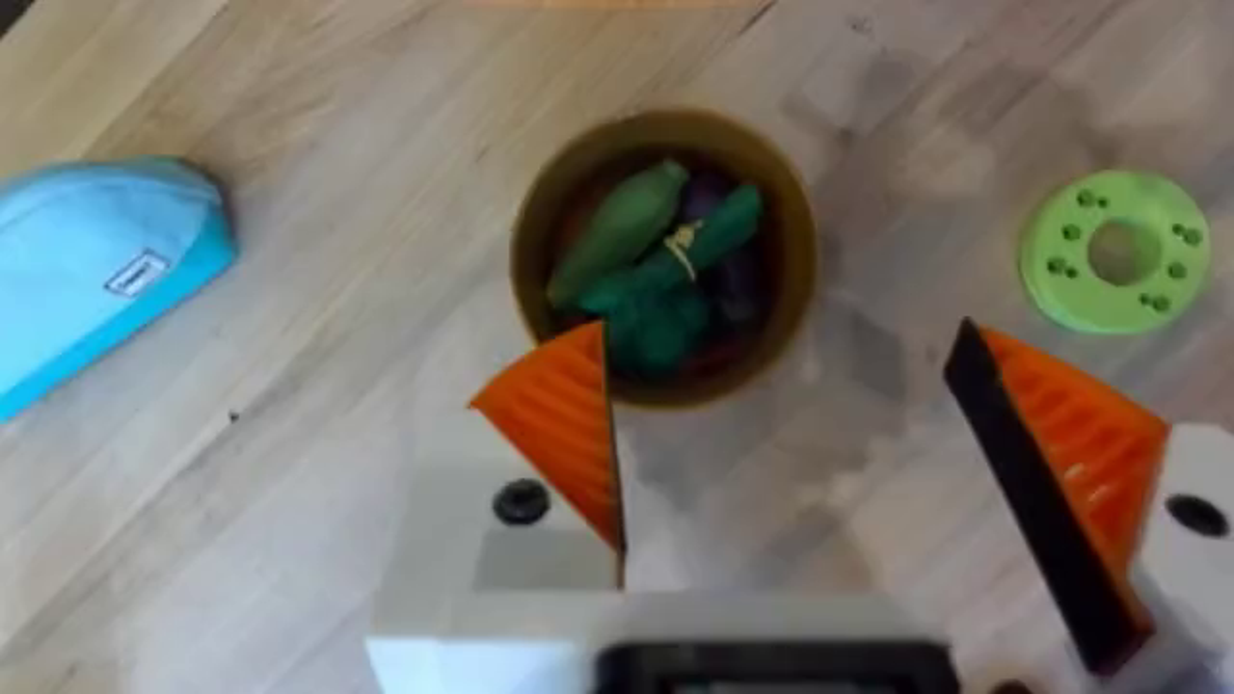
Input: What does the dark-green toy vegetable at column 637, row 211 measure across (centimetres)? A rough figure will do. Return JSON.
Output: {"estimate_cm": 3}
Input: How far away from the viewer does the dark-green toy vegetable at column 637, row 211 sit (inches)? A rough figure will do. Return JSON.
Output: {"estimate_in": 13}
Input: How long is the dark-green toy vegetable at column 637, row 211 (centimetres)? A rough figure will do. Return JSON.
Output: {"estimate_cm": 9}
